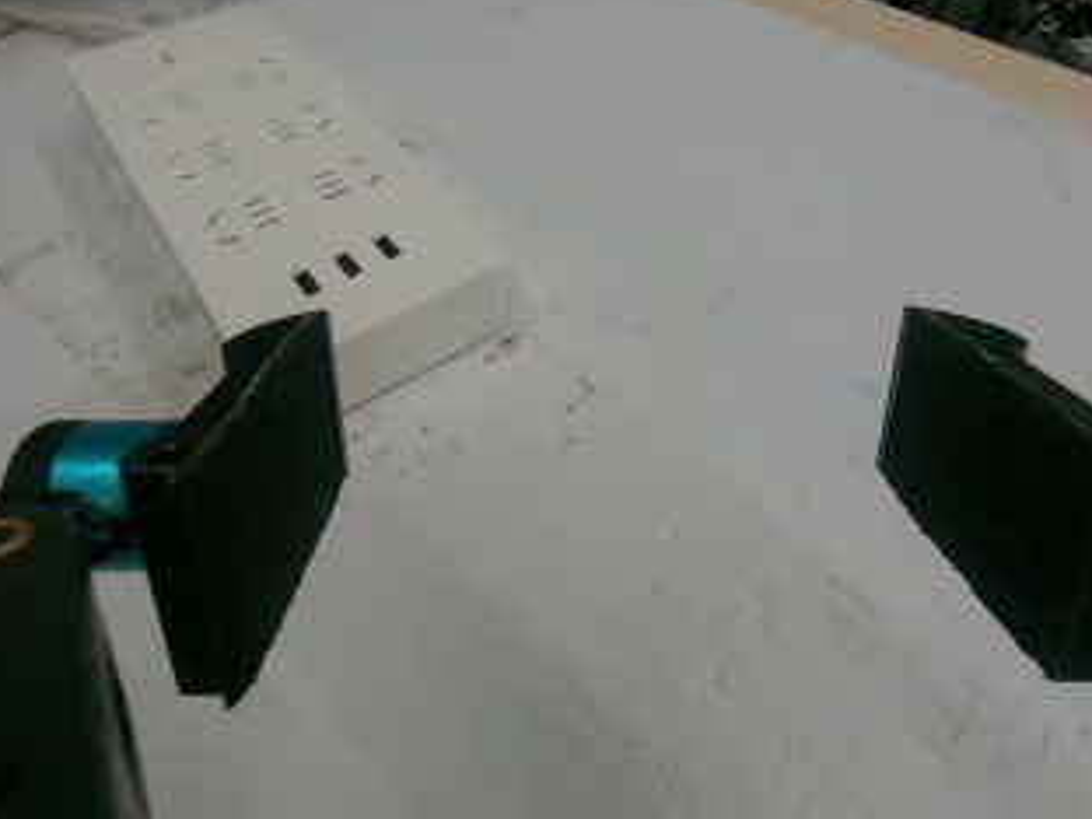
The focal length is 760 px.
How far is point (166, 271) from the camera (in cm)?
27.9
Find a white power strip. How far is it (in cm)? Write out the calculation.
Position in the image: (309, 222)
Edge pixels: (181, 256), (382, 136)
Size in the image = sqrt((382 - 181)**2 + (256 - 136)**2) = 234 px
True size ~ 8.3 cm
Distance = focal length * true size / size in the image = 760 * 8.3 / 234 = 27.0 cm
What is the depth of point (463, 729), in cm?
17.9
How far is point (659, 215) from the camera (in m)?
0.295
